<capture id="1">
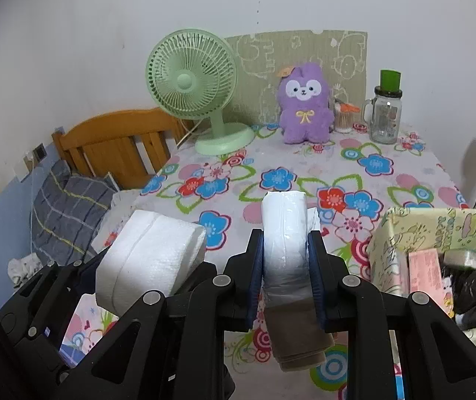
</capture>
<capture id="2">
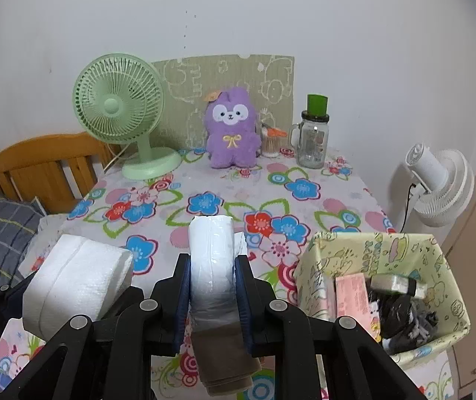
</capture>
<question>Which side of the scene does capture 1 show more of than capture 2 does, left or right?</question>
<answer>Left.</answer>
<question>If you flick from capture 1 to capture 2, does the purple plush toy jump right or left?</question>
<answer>Left.</answer>
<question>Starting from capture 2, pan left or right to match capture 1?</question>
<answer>Left.</answer>
